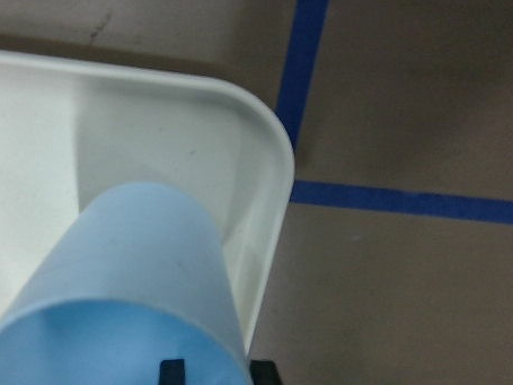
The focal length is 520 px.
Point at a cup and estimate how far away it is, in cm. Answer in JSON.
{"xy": [130, 294], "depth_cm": 12.3}
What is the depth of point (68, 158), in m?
0.20
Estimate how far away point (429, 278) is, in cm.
22.2
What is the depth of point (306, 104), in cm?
18.6
